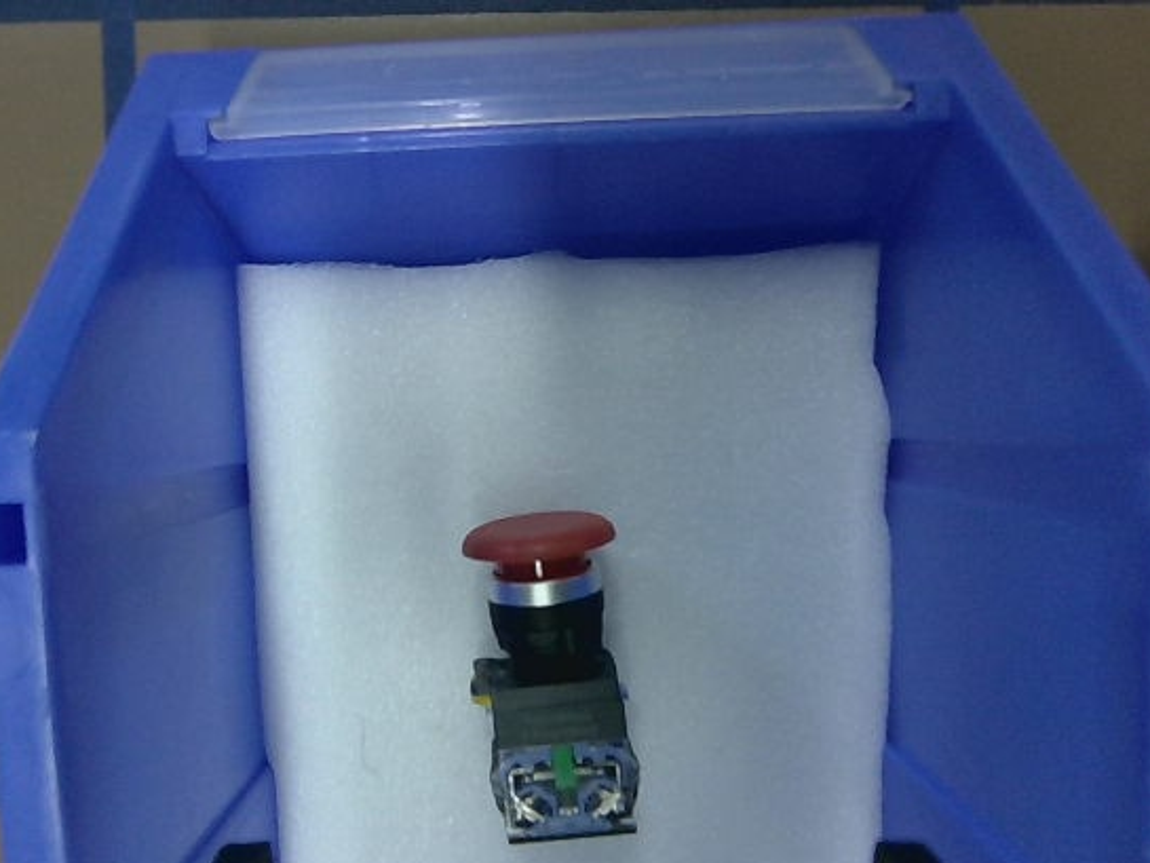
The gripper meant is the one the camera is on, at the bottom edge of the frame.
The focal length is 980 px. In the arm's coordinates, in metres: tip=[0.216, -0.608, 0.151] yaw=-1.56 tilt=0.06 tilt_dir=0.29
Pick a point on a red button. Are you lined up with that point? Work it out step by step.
Red button: pixel (530, 547)
Going straight down, the gripper lands at: (564, 725)
Error right in the image: about -0.008 m
Error up in the image: about 0.044 m
Image right, in the arm's axes = (cos(yaw), sin(yaw)) = (cos(-1.56), sin(-1.56)) = (0.011, -1.000)
Image up, in the arm's axes = (-sin(yaw), cos(yaw)) = (1.000, 0.011)
Move = error right * image right + error up * image up = -0.008 * (0.011, -1.000) + 0.044 * (1.000, 0.011) = (0.044, 0.008) m
Goal = tip + move = (0.216, -0.608) + (0.044, 0.008) = (0.260, -0.600) m
Distance to move = sqrt(0.044^2 + 0.008^2) = 0.045 m
Lined up (within 0.02 m)? 0.045 >= 0.02, so no
